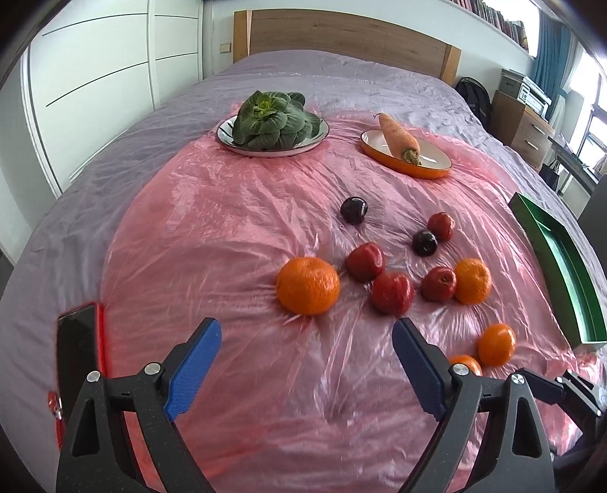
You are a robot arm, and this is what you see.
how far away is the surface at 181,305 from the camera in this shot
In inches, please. approx. 6.0 in
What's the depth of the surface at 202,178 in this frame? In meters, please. approx. 0.228 m
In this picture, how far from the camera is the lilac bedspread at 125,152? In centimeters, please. approx. 31.1 cm
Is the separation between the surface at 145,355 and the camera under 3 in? no
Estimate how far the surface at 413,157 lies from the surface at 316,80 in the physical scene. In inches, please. approx. 28.1 in
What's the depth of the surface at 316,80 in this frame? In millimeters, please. approx. 734 mm
